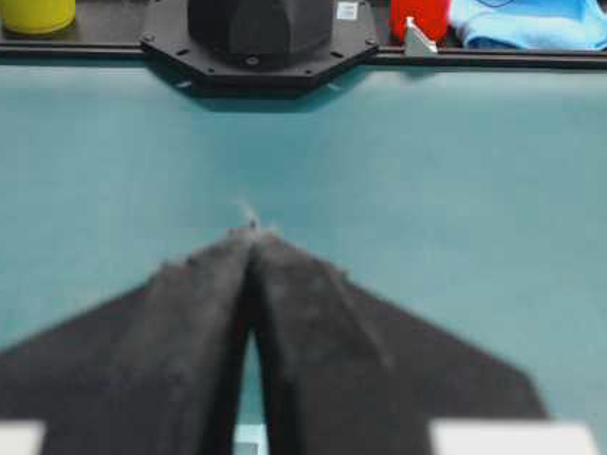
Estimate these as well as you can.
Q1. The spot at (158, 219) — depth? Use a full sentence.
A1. The spot at (158, 219) sits 24.8 in from the camera.

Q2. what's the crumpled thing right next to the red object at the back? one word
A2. Cloth

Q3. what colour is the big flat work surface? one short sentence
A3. The work surface is teal green.

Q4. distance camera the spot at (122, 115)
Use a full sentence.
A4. From where the picture was taken, the spot at (122, 115) is about 30.1 in away.

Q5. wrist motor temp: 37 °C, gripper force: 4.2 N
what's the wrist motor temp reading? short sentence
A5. The wrist motor temp reads 37 °C.

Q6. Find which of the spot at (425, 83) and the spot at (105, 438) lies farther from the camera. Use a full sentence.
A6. As for the spot at (425, 83) and the spot at (105, 438), the farther away is the spot at (425, 83).

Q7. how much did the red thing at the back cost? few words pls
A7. Can't tell from a photo.

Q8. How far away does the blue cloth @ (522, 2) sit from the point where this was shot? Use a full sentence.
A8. The range from the camera to the blue cloth @ (522, 2) is 37.3 in.

